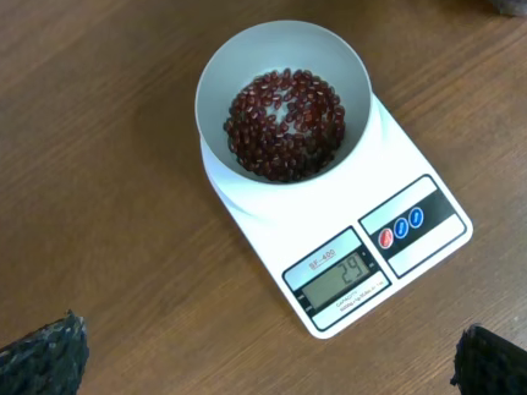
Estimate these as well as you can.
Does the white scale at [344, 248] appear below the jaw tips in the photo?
No.
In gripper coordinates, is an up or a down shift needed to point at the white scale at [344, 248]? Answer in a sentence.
Move down.
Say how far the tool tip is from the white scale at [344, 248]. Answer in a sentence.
Distance is 22 centimeters.
